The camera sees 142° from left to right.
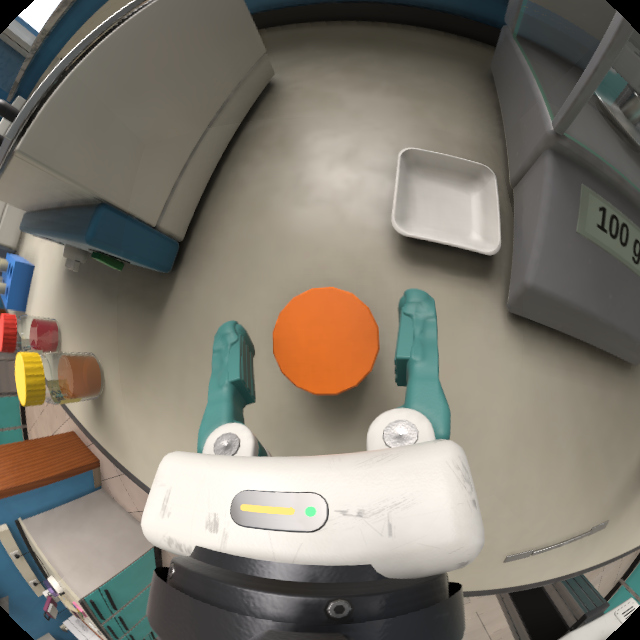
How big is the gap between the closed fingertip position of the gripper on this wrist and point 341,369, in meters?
0.025

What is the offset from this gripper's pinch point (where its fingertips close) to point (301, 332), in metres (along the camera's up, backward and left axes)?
(-0.005, -0.006, 0.010)

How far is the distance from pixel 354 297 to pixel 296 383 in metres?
0.052

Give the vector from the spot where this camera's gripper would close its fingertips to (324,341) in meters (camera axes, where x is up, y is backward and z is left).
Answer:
(-0.009, -0.003, -0.001)

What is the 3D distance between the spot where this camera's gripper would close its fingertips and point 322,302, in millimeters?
11

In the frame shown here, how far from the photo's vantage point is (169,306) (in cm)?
20.5

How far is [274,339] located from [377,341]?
5.2 centimetres

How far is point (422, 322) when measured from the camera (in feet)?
0.309

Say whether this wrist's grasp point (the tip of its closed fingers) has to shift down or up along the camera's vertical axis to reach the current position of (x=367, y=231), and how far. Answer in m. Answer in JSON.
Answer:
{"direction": "up", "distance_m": 0.066}

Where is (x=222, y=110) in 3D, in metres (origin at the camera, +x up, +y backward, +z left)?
(0.193, -0.171, 0.090)

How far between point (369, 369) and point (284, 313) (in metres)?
0.051

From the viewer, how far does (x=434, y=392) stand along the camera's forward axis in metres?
0.069

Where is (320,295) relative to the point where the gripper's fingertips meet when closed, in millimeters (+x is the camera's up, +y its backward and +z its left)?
(14, -6, 0)

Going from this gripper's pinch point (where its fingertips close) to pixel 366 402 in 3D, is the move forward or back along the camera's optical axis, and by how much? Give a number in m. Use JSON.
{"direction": "forward", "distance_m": 0.045}

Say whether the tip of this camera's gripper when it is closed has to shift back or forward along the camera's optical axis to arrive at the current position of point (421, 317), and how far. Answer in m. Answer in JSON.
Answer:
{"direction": "back", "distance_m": 0.027}

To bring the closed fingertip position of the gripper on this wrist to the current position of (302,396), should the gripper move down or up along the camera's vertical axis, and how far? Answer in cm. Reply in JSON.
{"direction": "down", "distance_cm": 5.2}

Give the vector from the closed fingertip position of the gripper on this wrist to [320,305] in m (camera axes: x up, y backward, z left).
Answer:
(0.009, -0.005, 0.000)

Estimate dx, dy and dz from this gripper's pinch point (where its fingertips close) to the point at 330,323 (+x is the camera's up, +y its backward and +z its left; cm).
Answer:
(0.0, -0.4, -0.4)

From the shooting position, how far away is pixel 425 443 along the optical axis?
44 millimetres

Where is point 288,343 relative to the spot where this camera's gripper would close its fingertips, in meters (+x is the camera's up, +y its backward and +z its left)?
(-0.010, -0.006, 0.017)
